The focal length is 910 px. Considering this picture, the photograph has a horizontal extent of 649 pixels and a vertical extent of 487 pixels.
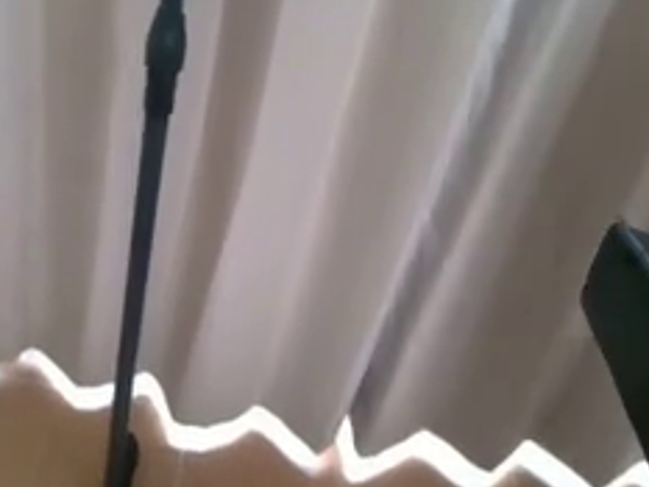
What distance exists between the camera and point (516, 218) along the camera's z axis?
3.952ft

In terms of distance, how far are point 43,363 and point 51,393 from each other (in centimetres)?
5.4

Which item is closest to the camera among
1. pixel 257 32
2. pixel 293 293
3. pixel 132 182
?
pixel 257 32

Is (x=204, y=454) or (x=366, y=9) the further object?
(x=204, y=454)

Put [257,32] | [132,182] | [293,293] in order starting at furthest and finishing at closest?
1. [293,293]
2. [132,182]
3. [257,32]

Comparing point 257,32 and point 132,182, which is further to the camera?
point 132,182

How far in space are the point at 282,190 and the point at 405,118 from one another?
0.581 ft

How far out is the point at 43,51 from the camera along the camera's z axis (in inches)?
41.92

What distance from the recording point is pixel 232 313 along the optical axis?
1.292 meters

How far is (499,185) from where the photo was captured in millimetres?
1146

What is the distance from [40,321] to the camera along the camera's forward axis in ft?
4.602

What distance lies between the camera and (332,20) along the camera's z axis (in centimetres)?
101.7

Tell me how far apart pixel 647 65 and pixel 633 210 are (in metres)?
0.187

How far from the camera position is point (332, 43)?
3.397 feet

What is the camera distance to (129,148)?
1129 mm

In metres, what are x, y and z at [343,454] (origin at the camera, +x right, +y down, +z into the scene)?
(0.028, 0.349, 1.507)

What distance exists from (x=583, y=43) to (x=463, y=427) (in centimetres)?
66.8

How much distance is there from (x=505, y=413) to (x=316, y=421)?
0.286m

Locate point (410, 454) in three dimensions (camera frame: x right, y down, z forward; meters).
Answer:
(0.138, 0.354, 1.541)

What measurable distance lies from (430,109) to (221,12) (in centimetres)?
26.0

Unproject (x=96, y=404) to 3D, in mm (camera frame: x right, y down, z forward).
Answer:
(-381, 268, 1472)

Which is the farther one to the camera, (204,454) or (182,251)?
(204,454)

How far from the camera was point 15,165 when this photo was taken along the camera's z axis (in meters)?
1.181
